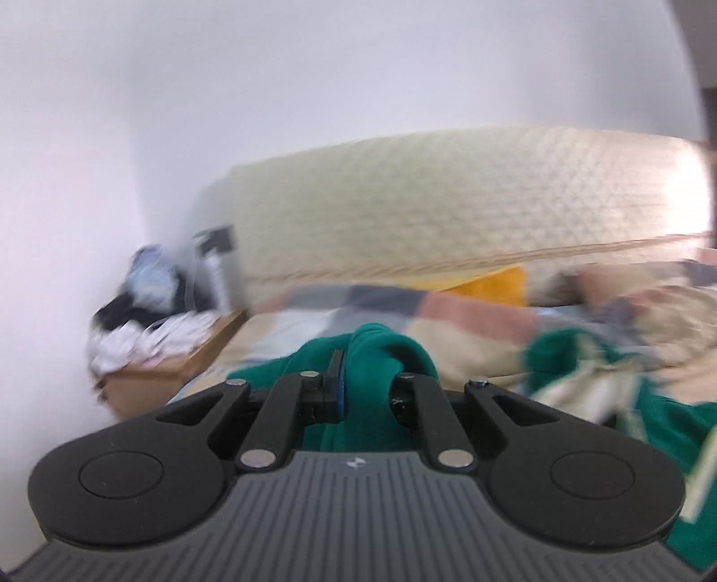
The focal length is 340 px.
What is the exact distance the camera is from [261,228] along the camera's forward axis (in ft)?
3.224

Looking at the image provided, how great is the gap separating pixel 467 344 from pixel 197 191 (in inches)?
40.01

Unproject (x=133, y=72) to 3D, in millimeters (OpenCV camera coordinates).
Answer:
(-944, -881, 955)

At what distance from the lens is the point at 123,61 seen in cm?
90.3

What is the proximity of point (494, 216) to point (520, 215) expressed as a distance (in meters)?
0.079

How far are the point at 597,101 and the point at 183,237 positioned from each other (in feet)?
5.203

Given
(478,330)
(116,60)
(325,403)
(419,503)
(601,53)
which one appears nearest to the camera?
(419,503)

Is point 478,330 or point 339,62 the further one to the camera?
point 339,62

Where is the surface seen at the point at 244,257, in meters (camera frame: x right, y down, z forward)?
(-0.357, -0.076, 1.008)

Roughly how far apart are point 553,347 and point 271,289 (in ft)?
2.615

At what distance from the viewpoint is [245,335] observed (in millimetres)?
790

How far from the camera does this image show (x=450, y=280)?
35.46 inches

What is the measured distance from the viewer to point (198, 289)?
1.141 metres

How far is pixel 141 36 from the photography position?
2.942 ft

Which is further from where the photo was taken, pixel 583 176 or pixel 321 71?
pixel 321 71

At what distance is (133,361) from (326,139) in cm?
89.3

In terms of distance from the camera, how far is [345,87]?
926 mm

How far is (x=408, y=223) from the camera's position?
2.989 ft

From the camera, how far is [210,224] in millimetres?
1105

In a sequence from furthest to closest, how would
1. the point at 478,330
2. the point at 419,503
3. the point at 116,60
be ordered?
the point at 116,60 > the point at 478,330 > the point at 419,503

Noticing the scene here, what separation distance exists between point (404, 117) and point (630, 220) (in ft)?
2.637

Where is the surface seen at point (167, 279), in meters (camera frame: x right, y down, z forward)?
(-0.653, -0.010, 1.019)

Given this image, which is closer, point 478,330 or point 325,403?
point 325,403
